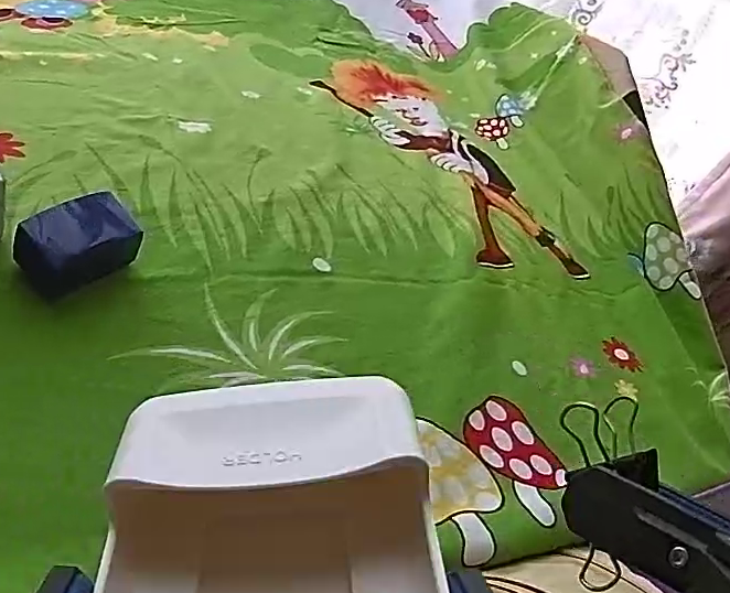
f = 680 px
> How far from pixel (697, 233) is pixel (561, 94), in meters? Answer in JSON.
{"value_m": 0.697}
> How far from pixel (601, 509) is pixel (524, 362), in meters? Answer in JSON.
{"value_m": 0.215}
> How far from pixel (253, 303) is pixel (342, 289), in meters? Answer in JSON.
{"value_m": 0.053}
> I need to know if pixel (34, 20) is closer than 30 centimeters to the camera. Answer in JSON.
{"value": false}
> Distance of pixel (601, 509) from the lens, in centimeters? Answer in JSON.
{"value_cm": 16.1}
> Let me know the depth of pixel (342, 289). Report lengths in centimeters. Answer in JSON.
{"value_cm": 34.6}
